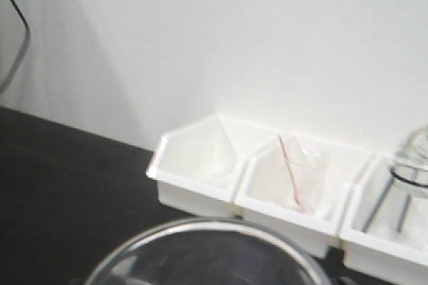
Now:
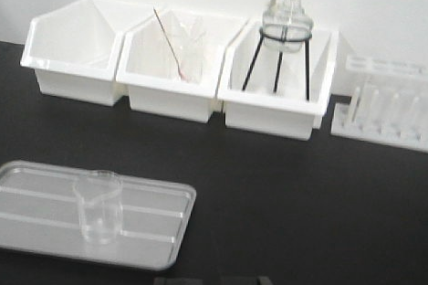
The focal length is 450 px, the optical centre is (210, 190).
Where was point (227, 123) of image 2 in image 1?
[346, 264]
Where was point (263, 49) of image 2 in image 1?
[392, 190]
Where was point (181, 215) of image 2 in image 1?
out of view
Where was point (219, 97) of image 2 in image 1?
[341, 237]
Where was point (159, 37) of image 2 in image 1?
[280, 163]
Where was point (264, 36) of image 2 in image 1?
[395, 177]
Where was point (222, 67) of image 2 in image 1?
[346, 204]
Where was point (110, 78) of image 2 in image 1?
[228, 199]
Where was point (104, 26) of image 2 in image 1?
[227, 143]
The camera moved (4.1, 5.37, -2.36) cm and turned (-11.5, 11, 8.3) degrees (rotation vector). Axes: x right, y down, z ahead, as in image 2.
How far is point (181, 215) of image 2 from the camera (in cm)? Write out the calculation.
Match in image 1: out of view, so can't triangulate
Estimated depth ~ 49.1 cm
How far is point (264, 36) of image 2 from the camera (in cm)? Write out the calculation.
Match in image 1: (395, 177)
Lens distortion: small
Without the rotation = (395, 177) rotated by (11.5, -11, -8.3) degrees = (294, 68)
Disparity in y = 68 - 36 = 32 px
Pixels from centre = 68 - 190 = -122 px
Depth = (focal length * move down - pixels from centre * move ahead) / disparity = (450 * 5.37 - (-122) * (-2.36)) / 32 = (2416.5 - 287.92) / 32 = 2128.58 / 32 = 66.5 cm
